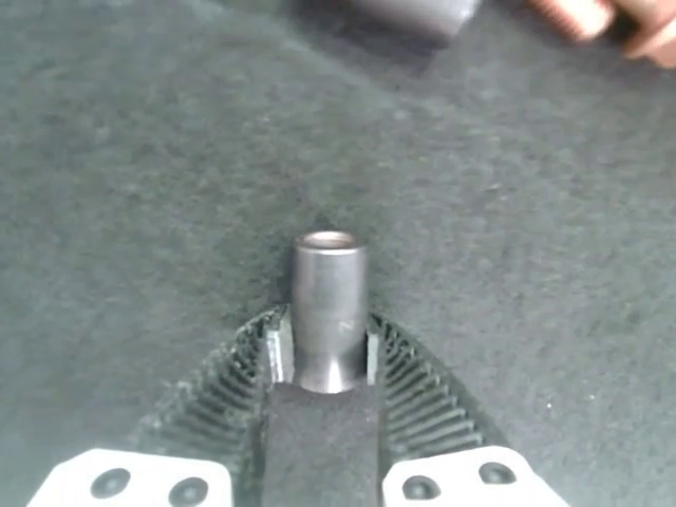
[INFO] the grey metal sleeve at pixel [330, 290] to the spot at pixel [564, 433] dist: 9.4 cm.
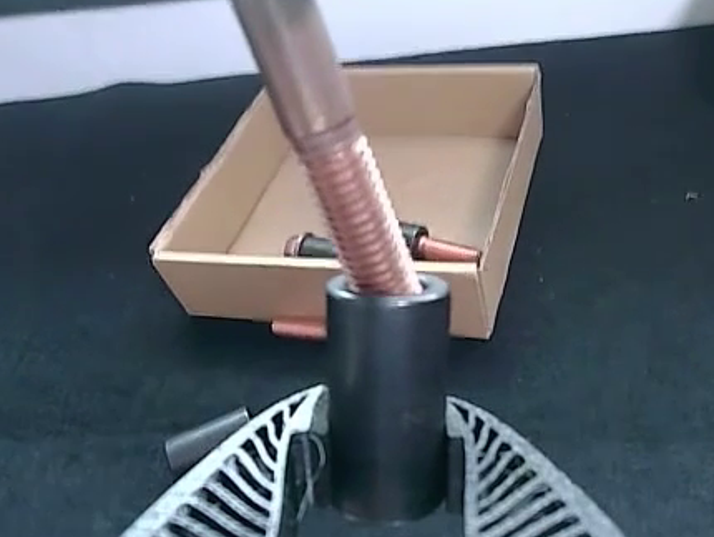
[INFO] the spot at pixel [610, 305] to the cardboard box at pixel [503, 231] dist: 5.6 cm.
